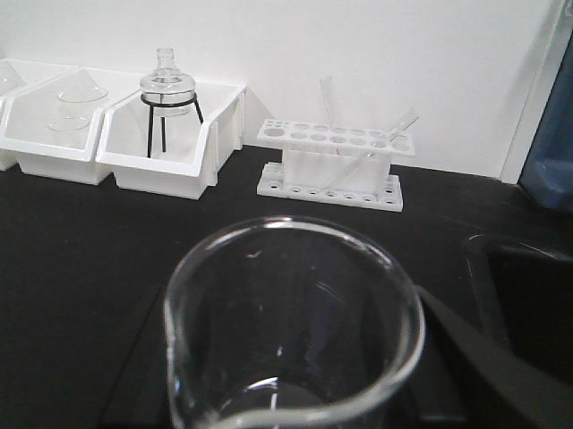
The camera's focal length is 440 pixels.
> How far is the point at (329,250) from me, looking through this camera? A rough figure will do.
about 5 in
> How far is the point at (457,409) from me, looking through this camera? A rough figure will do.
about 3 in
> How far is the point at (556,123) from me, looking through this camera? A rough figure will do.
about 26 in
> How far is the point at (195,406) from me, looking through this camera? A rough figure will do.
about 4 in
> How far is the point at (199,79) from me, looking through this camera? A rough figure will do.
about 31 in
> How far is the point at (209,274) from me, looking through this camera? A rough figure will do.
about 5 in
